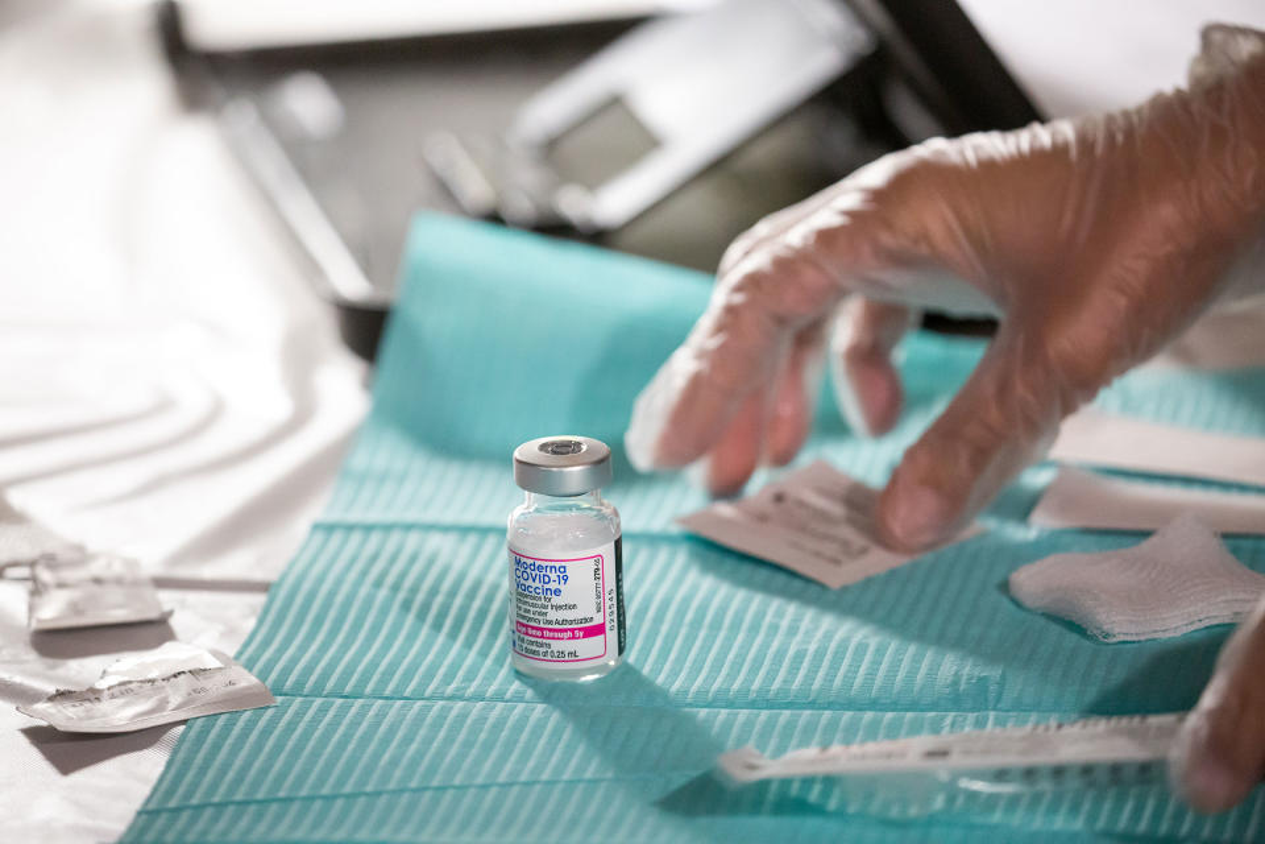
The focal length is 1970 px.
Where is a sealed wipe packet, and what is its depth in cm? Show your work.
Pixel: (154, 693)
Edges: (23, 714), (254, 677)
Size in pixels = √((254 - 23)² + (714 - 677)²) = 234 px
Real size ≈ 5.0 cm
Distance = focal length · real size / size in pixels = 1970 · 5.0 / 234 = 42.1 cm
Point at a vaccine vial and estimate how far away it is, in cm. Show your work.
Pixel: (565, 563)
Edges: (560, 437), (568, 679)
Size in pixels = √((568 - 560)² + (679 - 437)²) = 242 px
Real size ≈ 5.1 cm
Distance = focal length · real size / size in pixels = 1970 · 5.1 / 242 = 41.5 cm
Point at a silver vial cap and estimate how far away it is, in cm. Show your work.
Pixel: (563, 466)
Edges: (514, 466), (609, 464)
Size in pixels = √((609 - 514)² + (466 - 464)²) = 95 px
Real size ≈ 2.0 cm
Distance = focal length · real size / size in pixels = 1970 · 2.0 / 95 = 41.5 cm
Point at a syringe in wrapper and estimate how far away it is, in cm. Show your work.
Pixel: (979, 761)
Edges: (726, 777), (1169, 745)
Size in pixels = √((1169 - 726)² + (777 - 745)²) = 444 px
Real size ≈ 8.7 cm
Distance = focal length · real size / size in pixels = 1970 · 8.7 / 444 = 38.6 cm
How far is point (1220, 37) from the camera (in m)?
0.483
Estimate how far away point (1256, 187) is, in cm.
45.5
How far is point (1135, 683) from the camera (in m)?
0.419
